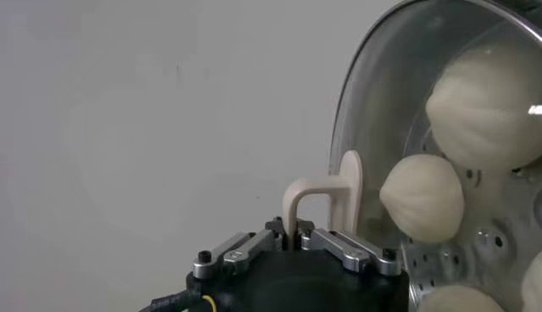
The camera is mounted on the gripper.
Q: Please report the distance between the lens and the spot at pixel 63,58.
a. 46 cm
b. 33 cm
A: a. 46 cm
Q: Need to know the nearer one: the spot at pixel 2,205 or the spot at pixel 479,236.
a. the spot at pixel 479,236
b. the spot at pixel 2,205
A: a. the spot at pixel 479,236
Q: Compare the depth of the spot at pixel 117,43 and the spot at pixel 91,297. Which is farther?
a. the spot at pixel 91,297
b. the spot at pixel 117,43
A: a. the spot at pixel 91,297
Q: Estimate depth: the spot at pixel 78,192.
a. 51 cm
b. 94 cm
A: a. 51 cm
